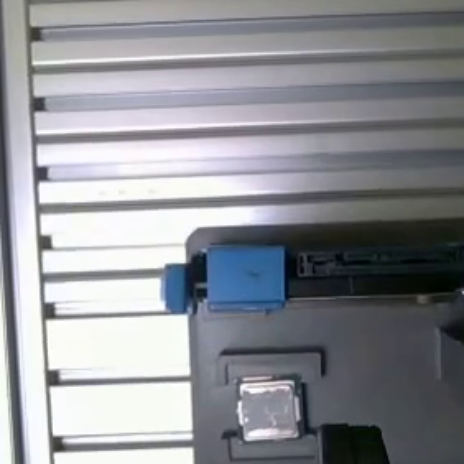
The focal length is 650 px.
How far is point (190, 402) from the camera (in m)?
0.375
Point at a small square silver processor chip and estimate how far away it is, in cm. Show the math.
Position in the image: (267, 400)
Edges: (266, 377), (271, 439)
Size in pixels = √((271 − 266)² + (439 − 377)²) = 62 px
Physical size ≈ 3.5 cm
Distance = focal length × physical size / size in pixels = 650 × 3.5 / 62 = 36.7 cm
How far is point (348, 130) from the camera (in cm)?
37.2
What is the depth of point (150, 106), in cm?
37.2
